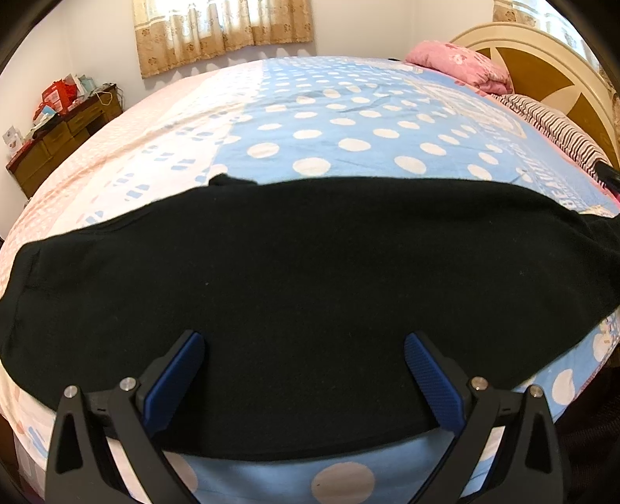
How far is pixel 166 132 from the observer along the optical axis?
0.938 ft

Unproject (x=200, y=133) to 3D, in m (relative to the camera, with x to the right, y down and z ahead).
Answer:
(-0.139, -0.155, 0.261)

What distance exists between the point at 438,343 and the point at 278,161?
0.181 meters

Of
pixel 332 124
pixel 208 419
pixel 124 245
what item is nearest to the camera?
pixel 208 419

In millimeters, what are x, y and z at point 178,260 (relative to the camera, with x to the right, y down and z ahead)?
(-73, 4, 119)

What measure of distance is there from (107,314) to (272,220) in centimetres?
11.3

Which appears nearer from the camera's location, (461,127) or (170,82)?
(461,127)

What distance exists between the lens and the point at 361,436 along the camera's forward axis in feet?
0.232

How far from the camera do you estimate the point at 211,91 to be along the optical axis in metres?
0.460

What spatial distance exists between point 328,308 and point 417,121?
0.986 feet

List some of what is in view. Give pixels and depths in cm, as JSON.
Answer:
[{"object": "black pants", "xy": [302, 303], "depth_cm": 10.6}, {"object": "bed", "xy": [349, 127], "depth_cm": 24.7}]

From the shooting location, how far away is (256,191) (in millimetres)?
137

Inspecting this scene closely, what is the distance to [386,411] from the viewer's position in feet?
0.248

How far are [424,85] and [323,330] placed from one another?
0.702m

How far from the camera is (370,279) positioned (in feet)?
0.368

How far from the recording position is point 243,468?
65mm

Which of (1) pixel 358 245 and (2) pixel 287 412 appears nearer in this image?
(2) pixel 287 412

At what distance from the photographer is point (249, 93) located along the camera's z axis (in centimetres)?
38.6
